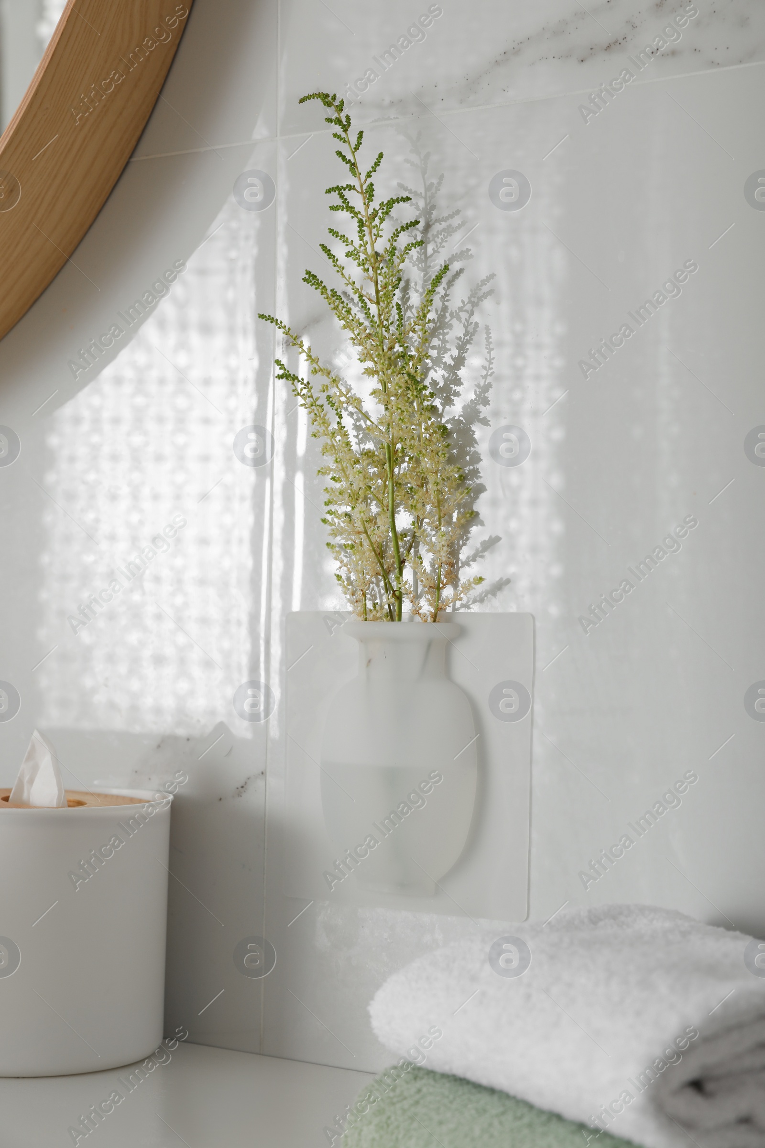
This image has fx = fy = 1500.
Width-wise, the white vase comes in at eighty-five millimetres.
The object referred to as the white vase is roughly one hundred forty-eight millimetres long.
